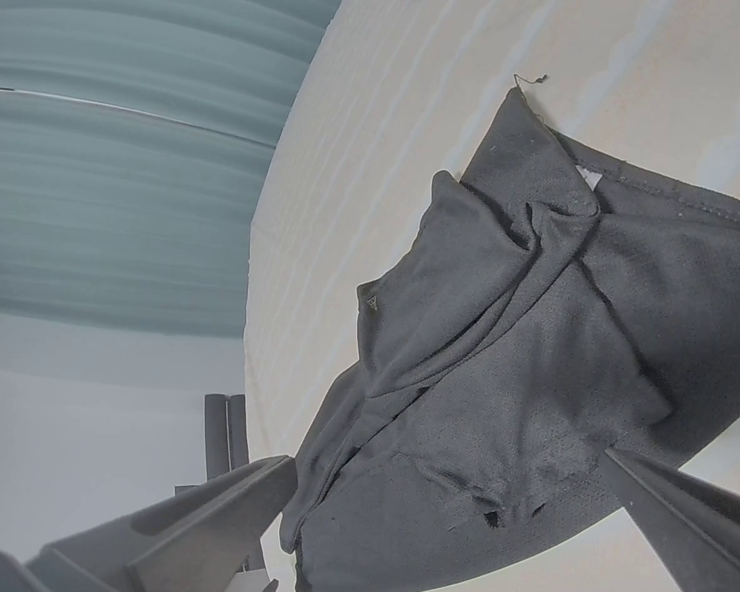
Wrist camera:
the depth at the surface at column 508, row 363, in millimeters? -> 140 millimeters
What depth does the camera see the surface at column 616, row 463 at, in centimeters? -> 6.5 centimeters
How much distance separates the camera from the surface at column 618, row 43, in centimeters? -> 10.7 centimeters
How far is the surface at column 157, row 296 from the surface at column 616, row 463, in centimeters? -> 250.7 centimeters
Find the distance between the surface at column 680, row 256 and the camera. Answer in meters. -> 0.079 meters
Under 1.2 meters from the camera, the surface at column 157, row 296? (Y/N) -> N
